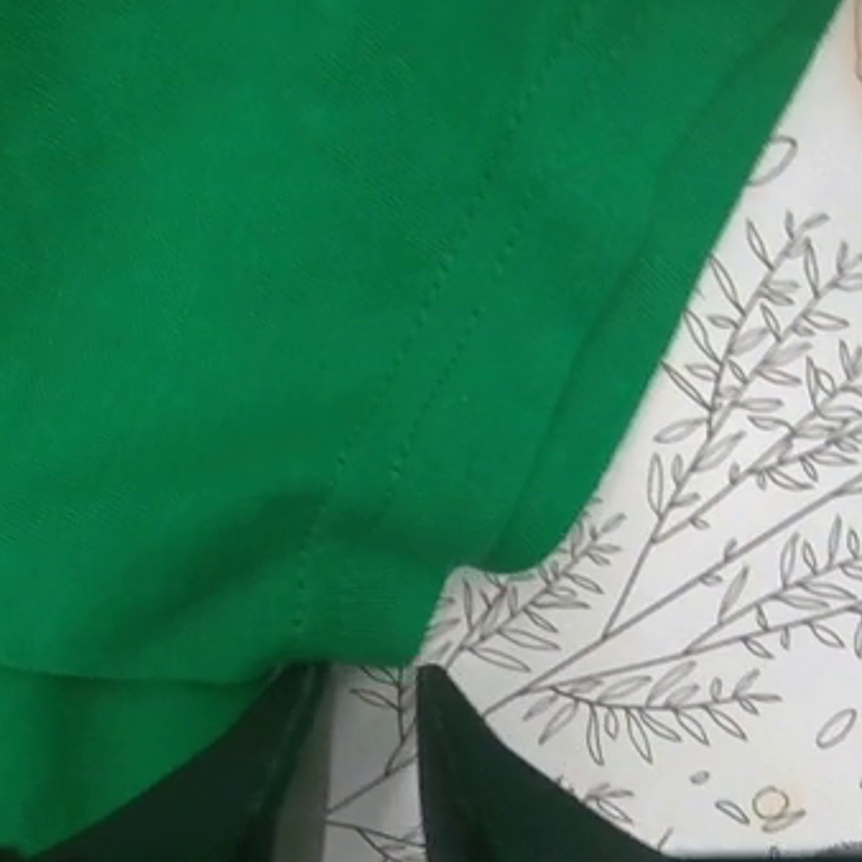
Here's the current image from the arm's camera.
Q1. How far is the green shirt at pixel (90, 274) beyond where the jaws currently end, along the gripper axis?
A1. Around 0.027 m forward.

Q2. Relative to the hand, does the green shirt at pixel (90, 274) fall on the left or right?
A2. Easy: left.

